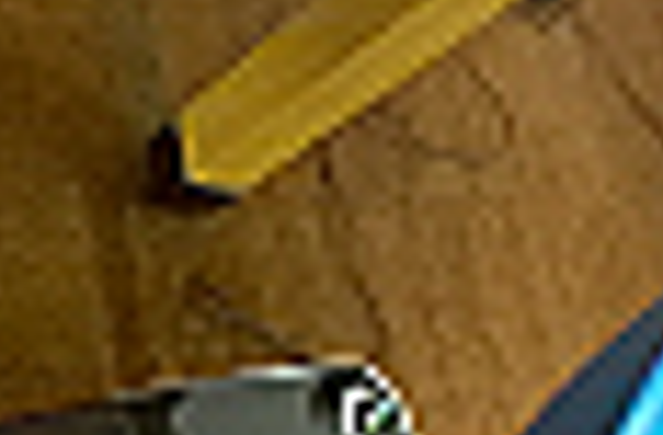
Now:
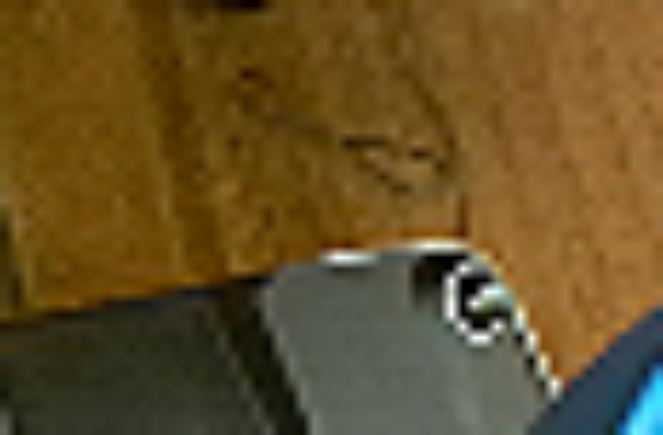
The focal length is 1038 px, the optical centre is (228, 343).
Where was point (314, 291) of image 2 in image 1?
[224, 408]
